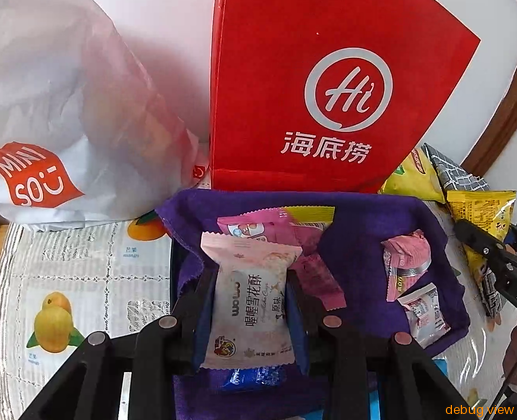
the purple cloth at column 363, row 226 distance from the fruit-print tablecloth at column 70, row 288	0.34 m.
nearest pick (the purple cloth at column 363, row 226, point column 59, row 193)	Point column 59, row 193.
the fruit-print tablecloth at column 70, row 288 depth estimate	0.18 m.
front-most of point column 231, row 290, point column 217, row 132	Point column 231, row 290.
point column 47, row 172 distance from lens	0.14 m.
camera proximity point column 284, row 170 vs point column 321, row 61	Point column 321, row 61.
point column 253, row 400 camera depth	0.14 m.
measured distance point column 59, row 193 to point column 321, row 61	0.23 m.
